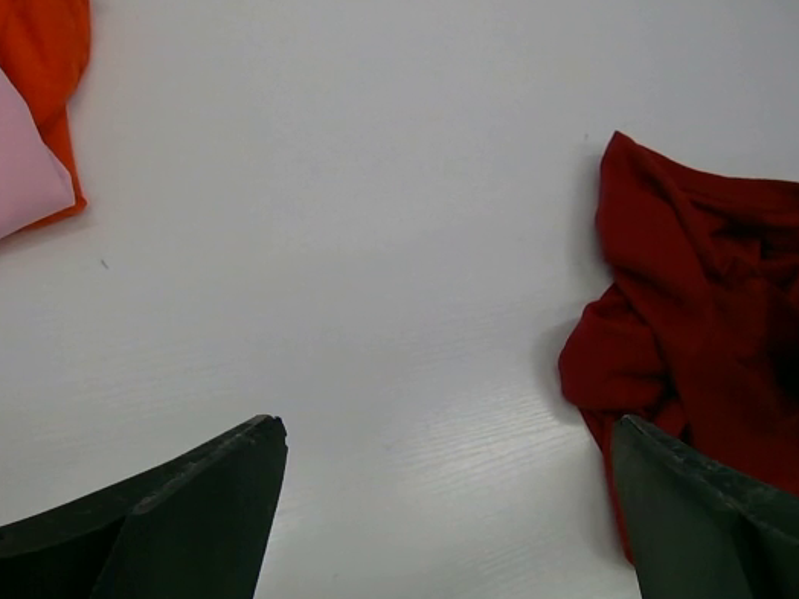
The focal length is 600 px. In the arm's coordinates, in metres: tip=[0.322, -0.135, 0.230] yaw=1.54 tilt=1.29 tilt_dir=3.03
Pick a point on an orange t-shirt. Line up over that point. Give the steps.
Orange t-shirt: pixel (35, 31)
Going straight down, the gripper lands at: (361, 525)
Offset right in the picture ≈ -0.217 m
Offset up in the picture ≈ 0.278 m
Picture right, in the arm's axes = (cos(yaw), sin(yaw)) = (cos(1.54), sin(1.54)) = (0.031, 1.000)
Picture up, in the arm's axes = (-sin(yaw), cos(yaw)) = (-1.000, 0.031)
Move = offset right × picture right + offset up × picture up = -0.217 × (0.031, 1.000) + 0.278 × (-1.000, 0.031) = (-0.285, -0.208) m
Goal = tip + move = (0.322, -0.135) + (-0.285, -0.208) = (0.037, -0.343) m
Length of the move = √((-0.285)² + (-0.208)²) = 0.353 m
Already lined up (within 0.02 m)? 0.353 ≥ 0.02, so no
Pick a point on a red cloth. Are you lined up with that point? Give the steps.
Red cloth: pixel (723, 262)
Going straight down, the gripper lands at: (361, 525)
Offset right in the picture ≈ 0.240 m
Offset up in the picture ≈ 0.182 m
Picture right, in the arm's axes = (cos(yaw), sin(yaw)) = (cos(1.54), sin(1.54)) = (0.031, 1.000)
Picture up, in the arm's axes = (-sin(yaw), cos(yaw)) = (-1.000, 0.031)
Move = offset right × picture right + offset up × picture up = 0.240 × (0.031, 1.000) + 0.182 × (-1.000, 0.031) = (-0.175, 0.246) m
Goal = tip + move = (0.322, -0.135) + (-0.175, 0.246) = (0.147, 0.111) m
Length of the move = √((-0.175)² + 0.246²) = 0.302 m
Lined up (within 0.02 m)? 0.302 ≥ 0.02, so no
